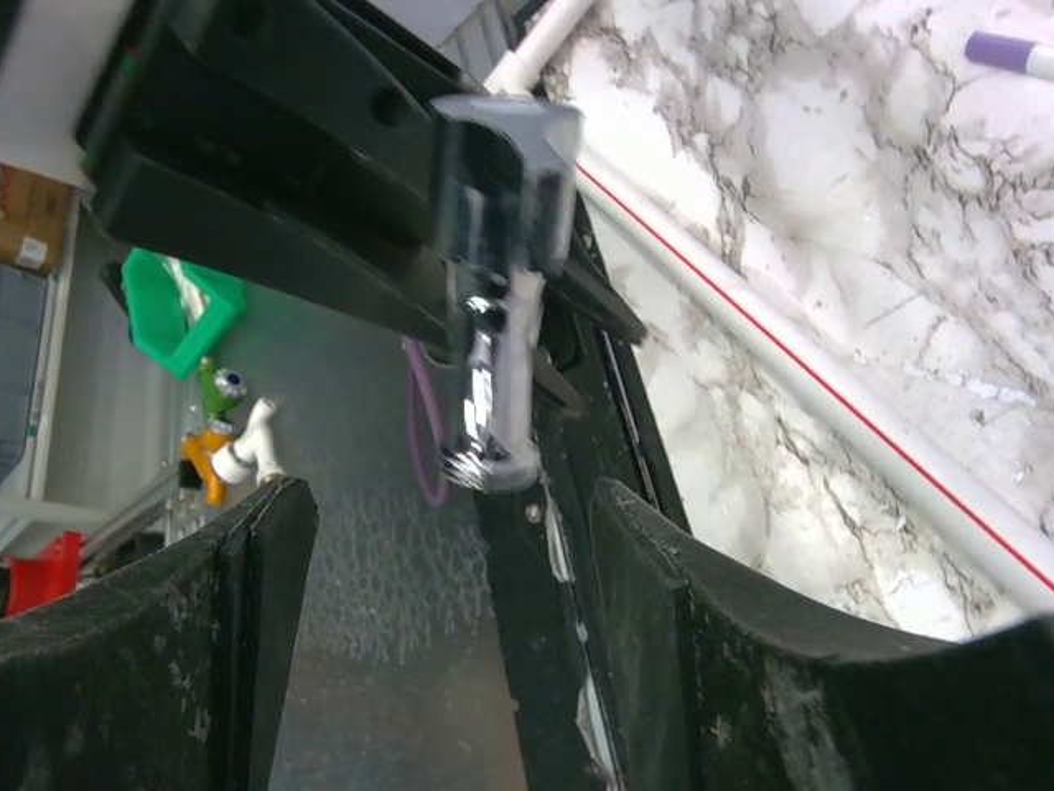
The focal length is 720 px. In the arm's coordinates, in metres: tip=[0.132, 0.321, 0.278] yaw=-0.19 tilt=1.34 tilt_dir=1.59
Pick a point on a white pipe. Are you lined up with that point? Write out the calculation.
White pipe: pixel (1031, 567)
Spot straight below the gripper: (841, 597)
Offset right in the picture ≈ 0.077 m
Offset up in the picture ≈ 0.002 m
Picture right, in the arm's axes = (cos(yaw), sin(yaw)) = (cos(-0.19), sin(-0.19)) = (0.982, -0.189)
Picture up, in the arm's axes = (-sin(yaw), cos(yaw)) = (0.189, 0.982)
Move = offset right · picture right + offset up · picture up = 0.077 · (0.982, -0.189) + 0.002 · (0.189, 0.982) = (0.076, -0.013) m
Goal = tip + move = (0.132, 0.321) + (0.076, -0.013) = (0.208, 0.308) m
Length of the move = √(0.076² + (-0.013)²) = 0.077 m
Lined up (within 0.02 m)? 0.077 ≥ 0.02, so no
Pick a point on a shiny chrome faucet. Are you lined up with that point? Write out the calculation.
Shiny chrome faucet: pixel (508, 135)
Spot straight below the gripper: (841, 597)
Offset right in the picture ≈ 0.040 m (measured in the arm's xy plane; from this camera angle, the point appears left of the landing spot)
Offset up in the picture ≈ 0.050 m
Picture right, in the arm's axes = (cos(yaw), sin(yaw)) = (cos(-0.19), sin(-0.19)) = (0.982, -0.189)
Picture up, in the arm's axes = (-sin(yaw), cos(yaw)) = (0.189, 0.982)
Move = offset right · picture right + offset up · picture up = 0.040 · (0.982, -0.189) + 0.050 · (0.189, 0.982) = (0.049, 0.042) m
Goal = tip + move = (0.132, 0.321) + (0.049, 0.042) = (0.181, 0.363) m
Length of the move = √(0.049² + 0.042²) = 0.065 m
Lined up (within 0.02 m)? 0.065 ≥ 0.02, so no
